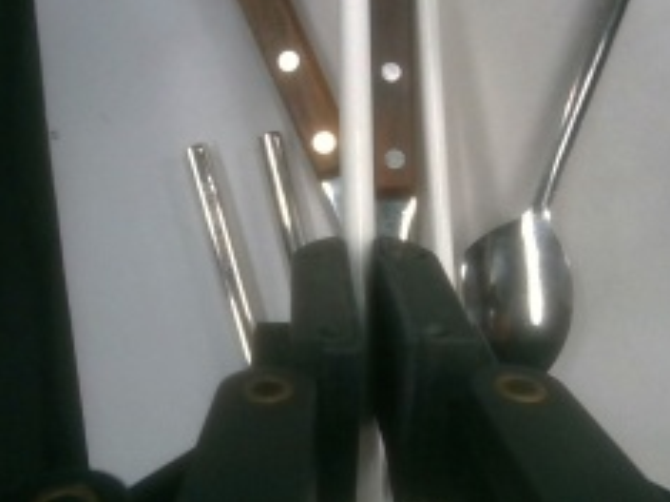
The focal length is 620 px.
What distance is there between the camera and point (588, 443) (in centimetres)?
6.2

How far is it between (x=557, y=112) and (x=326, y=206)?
78 mm

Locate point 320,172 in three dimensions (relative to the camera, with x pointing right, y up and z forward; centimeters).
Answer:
(-0.4, 2.3, 18.1)

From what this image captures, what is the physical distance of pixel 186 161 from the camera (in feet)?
0.625

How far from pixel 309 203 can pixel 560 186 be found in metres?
0.077

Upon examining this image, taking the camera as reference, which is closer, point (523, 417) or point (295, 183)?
point (523, 417)

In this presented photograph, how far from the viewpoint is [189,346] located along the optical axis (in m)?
0.183

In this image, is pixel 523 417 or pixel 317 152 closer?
pixel 523 417

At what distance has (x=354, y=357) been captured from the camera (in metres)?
0.075

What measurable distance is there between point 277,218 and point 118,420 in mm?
76

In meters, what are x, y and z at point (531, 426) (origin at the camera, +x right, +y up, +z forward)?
(0.020, -0.018, 0.065)

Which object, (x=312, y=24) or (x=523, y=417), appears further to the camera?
(x=312, y=24)

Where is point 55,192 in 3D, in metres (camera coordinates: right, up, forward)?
(-0.087, 0.018, 0.189)

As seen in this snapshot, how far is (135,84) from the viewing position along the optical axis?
194 mm

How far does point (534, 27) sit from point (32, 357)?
220 millimetres

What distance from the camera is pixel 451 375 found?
75 mm

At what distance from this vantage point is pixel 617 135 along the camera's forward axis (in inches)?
7.64

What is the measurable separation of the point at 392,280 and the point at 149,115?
132 millimetres

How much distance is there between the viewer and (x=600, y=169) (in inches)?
7.58

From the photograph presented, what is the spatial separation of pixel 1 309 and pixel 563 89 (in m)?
0.218

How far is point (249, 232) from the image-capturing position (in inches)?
7.39
